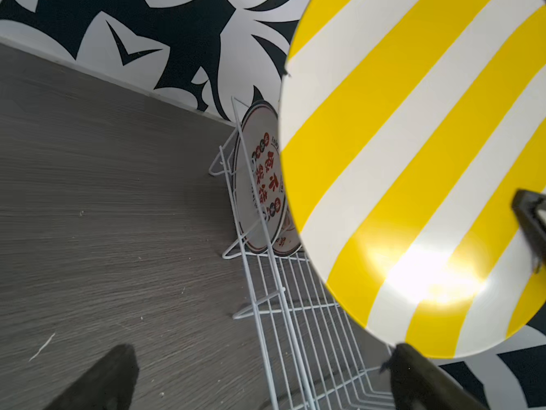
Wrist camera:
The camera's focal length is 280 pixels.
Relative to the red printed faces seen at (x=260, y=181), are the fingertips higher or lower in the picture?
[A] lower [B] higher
A
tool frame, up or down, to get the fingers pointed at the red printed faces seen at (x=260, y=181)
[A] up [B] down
B
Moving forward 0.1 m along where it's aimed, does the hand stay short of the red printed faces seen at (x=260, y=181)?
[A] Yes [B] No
A
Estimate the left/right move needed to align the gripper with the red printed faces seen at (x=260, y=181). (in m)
0.006 m to the right.
